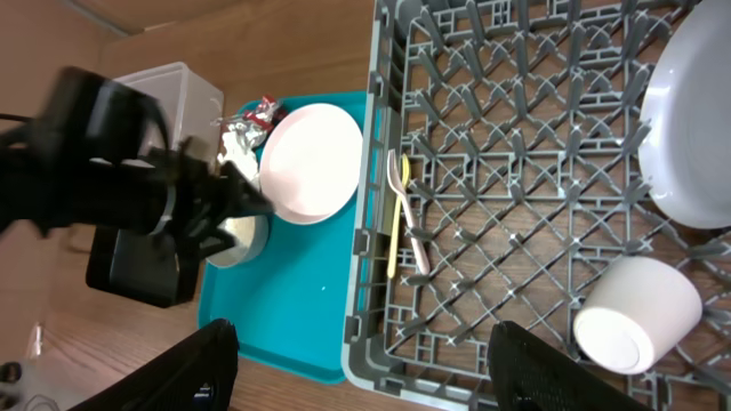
point (274, 109) farther than point (698, 198) by (metres): 0.302
point (639, 279) depth (metres): 0.305
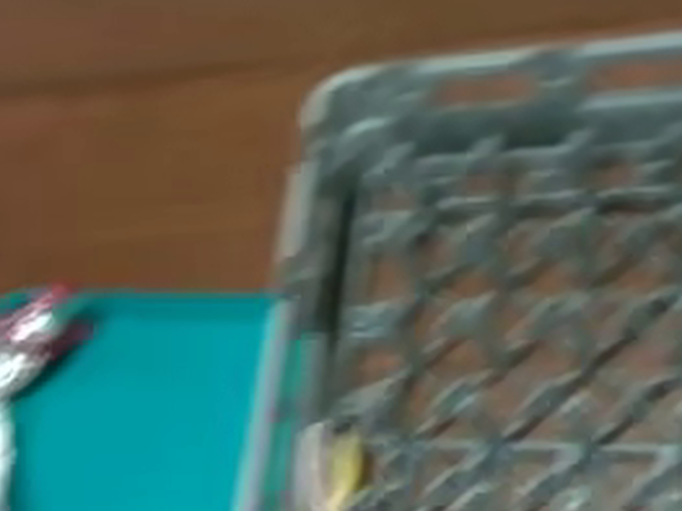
point (569, 133) depth (metres): 0.548
